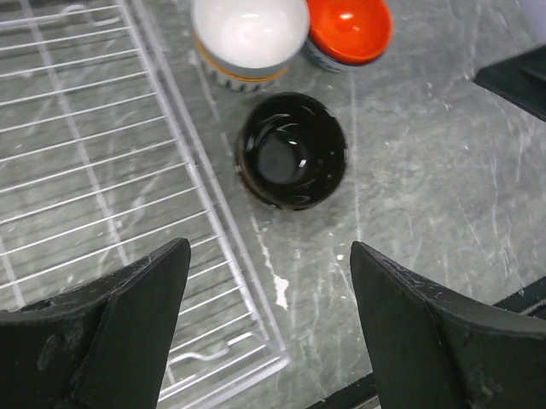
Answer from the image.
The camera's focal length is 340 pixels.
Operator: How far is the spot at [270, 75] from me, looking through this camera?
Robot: 35.5 cm
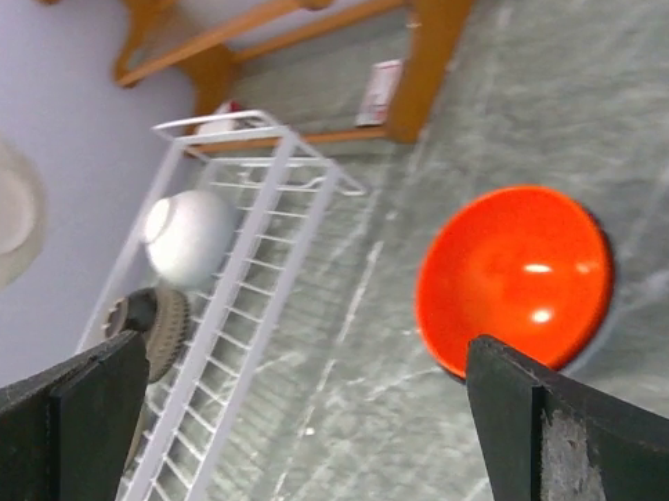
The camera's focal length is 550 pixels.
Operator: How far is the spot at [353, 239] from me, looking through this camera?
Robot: 51.6 cm
